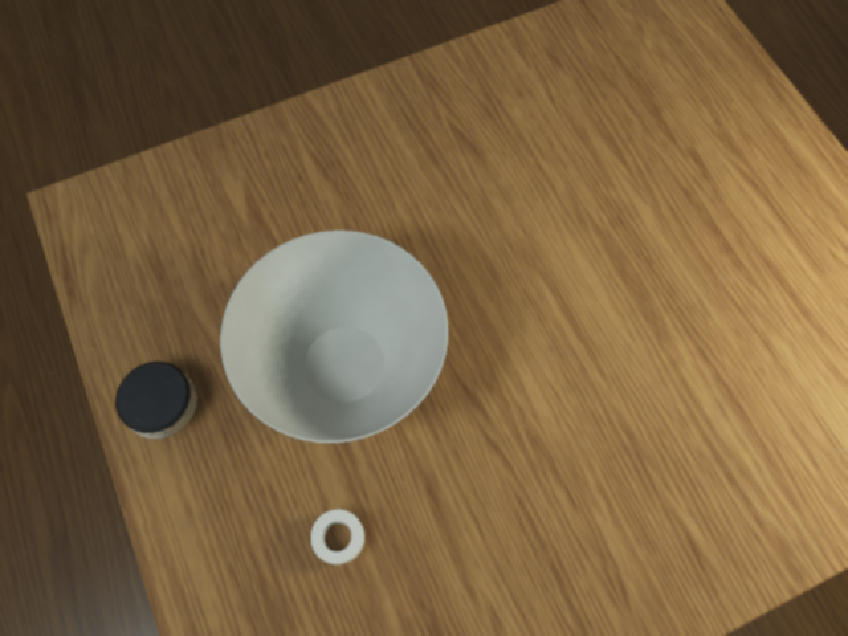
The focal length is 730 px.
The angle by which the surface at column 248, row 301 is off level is 64°.
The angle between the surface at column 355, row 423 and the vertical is 34°.
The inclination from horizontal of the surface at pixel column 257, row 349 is 57°.
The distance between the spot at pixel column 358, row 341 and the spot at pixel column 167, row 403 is 23 centimeters.
